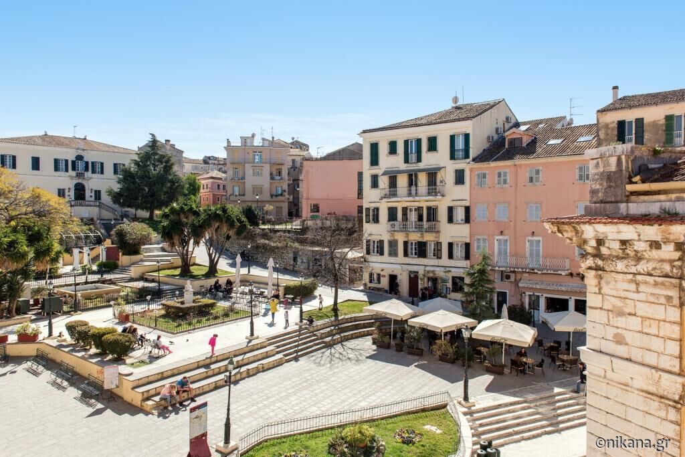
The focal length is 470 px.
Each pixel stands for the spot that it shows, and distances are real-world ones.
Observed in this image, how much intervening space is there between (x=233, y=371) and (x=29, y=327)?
11.7 m

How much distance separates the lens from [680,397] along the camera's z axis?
697 centimetres

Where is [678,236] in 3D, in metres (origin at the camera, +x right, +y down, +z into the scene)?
(4.90, 0.12, 6.88)

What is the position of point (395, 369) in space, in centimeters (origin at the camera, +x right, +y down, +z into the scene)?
(238, 637, 2138)

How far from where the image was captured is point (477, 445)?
579 inches

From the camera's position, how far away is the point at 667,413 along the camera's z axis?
7141 millimetres

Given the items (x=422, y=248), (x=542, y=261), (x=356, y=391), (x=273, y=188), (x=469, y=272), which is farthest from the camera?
(x=273, y=188)

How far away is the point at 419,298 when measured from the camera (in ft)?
116

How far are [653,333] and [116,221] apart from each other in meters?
57.7

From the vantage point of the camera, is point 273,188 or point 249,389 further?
point 273,188

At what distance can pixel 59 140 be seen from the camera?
58.8 m

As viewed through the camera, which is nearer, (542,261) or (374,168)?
(542,261)

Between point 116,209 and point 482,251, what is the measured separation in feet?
165

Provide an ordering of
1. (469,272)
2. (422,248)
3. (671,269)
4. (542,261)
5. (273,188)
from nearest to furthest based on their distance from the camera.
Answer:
(671,269)
(469,272)
(542,261)
(422,248)
(273,188)

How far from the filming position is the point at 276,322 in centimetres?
2683

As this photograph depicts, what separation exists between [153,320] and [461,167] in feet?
74.9

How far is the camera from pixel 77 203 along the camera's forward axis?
5578 centimetres

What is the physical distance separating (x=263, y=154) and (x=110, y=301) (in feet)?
127

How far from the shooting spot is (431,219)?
3519cm

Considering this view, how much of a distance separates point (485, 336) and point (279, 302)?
50.7ft

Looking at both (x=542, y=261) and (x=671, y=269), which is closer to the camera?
(x=671, y=269)

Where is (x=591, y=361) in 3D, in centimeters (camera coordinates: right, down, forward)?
(427, 229, 811)

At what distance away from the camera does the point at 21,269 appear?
28078mm
